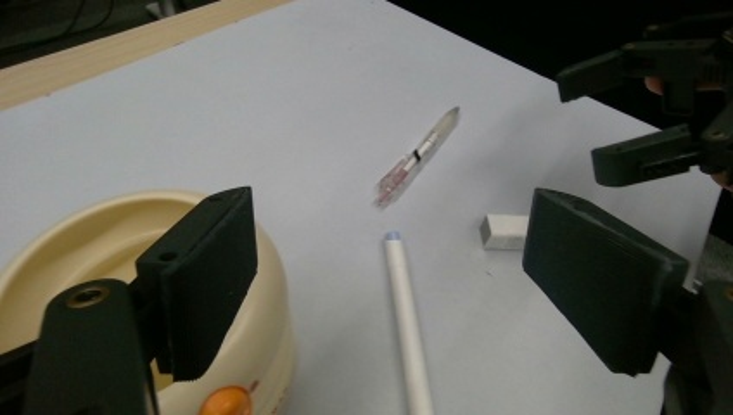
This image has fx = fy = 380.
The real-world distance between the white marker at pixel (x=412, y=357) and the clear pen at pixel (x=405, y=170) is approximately 14.4 cm.
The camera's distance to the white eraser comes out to 26.1 cm.
